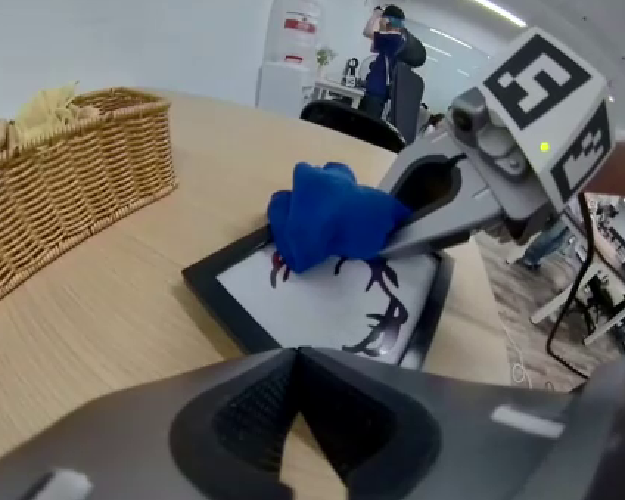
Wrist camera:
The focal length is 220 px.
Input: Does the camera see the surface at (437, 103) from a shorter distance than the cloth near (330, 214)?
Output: No
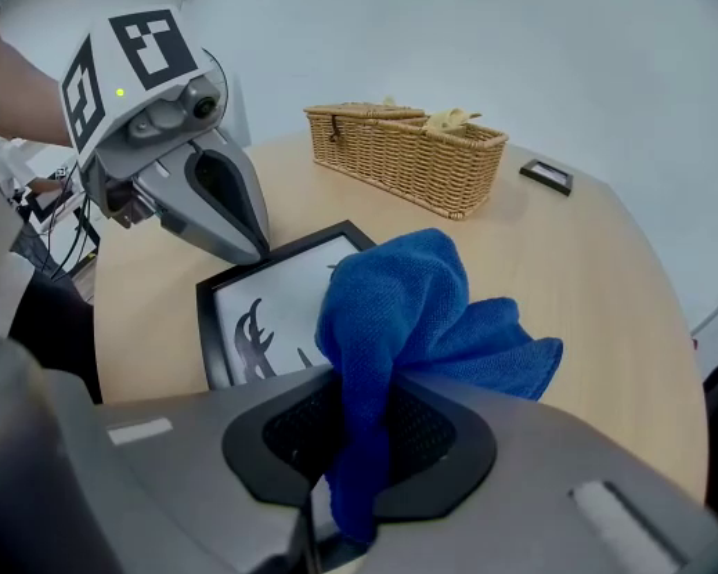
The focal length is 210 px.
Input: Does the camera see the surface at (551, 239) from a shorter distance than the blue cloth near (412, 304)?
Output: No
